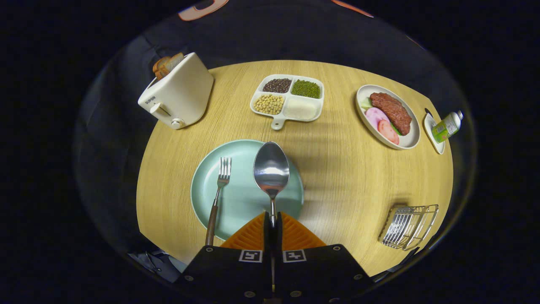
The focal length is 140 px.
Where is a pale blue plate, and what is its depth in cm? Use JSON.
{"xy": [242, 203], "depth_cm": 23.6}
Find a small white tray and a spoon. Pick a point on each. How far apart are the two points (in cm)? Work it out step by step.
Small white tray: pixel (317, 101), depth ≈ 28.0 cm
Spoon: pixel (271, 165), depth ≈ 16.4 cm
Offset across the image ≈ 18.6 cm
Depth offset = 28.0 - 16.4 = 11.6 cm
Straight-line distance = √(offset across the image² + depth offset²) = √(18.6² + 11.6²) = 21.9 cm
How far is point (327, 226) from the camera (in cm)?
20.9
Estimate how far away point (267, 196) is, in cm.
23.5
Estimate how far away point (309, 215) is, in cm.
22.2
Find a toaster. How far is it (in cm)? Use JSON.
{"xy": [173, 98], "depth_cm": 21.5}
